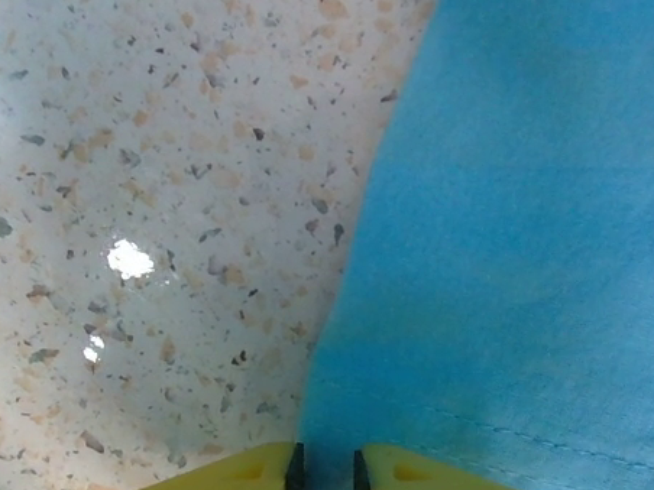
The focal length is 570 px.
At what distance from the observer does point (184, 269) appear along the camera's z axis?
9.4 cm

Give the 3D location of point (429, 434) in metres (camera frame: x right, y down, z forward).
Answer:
(0.017, 0.032, 0.094)

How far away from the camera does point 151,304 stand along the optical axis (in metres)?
0.095

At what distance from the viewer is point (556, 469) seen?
94mm

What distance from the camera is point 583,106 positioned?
0.285 feet

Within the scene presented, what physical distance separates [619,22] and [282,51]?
2.00 inches

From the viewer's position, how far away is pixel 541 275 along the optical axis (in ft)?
0.294

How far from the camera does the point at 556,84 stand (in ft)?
0.285

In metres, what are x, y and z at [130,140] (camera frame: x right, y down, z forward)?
(-0.032, -0.017, 0.092)

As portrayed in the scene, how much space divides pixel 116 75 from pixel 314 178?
3.6cm

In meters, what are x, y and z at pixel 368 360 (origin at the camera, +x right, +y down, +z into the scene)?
(0.007, 0.019, 0.093)

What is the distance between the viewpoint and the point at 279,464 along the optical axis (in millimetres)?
79

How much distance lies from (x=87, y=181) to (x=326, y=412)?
0.056 m

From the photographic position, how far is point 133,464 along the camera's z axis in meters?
0.099

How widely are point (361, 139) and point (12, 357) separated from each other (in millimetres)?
71

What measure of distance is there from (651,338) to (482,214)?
3.4 centimetres

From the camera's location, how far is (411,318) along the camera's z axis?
0.092m

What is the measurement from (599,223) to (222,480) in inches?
2.69
